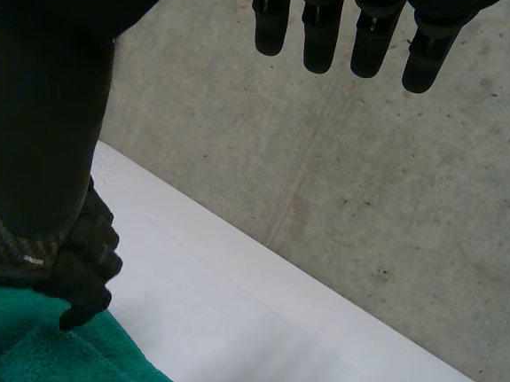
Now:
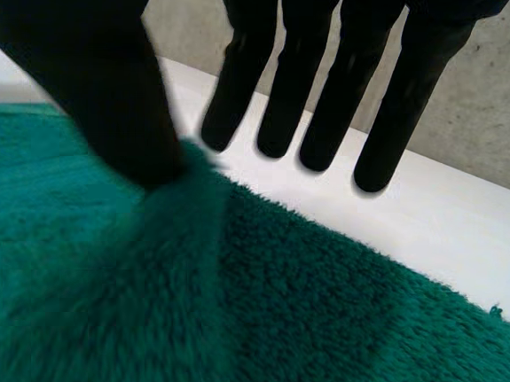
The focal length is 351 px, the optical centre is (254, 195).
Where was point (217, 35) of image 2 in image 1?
[167, 146]
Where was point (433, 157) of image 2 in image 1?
[314, 275]
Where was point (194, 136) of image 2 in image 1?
hidden
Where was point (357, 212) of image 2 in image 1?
[207, 338]
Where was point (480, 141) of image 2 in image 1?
[345, 269]
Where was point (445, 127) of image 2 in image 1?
[323, 254]
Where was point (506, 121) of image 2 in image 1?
[362, 258]
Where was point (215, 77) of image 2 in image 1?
[158, 180]
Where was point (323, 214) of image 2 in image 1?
[179, 340]
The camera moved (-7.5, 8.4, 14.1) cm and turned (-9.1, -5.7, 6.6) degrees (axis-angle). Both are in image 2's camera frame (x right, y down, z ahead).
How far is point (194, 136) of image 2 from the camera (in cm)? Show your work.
In image 1: hidden, so can't triangulate
Depth by eye ≈ 33.2 cm
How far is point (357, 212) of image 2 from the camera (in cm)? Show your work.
In image 1: (207, 338)
Lens distortion: small
With the camera's turn undone = (207, 338) rotated by (9.1, 5.7, -6.6) degrees = (256, 278)
Disparity in x = 256 − 357 = -101 px
Pixels from centre = 256 − 254 = 2 px
Depth = (focal length × move right − pixels from centre × move ahead) ÷ disparity = (351 × (-7.5) − 2 × 14.1) ÷ (-101) = (-2632.5 − 28.2) ÷ (-101) = -2660.7 ÷ (-101) = 26.3 cm
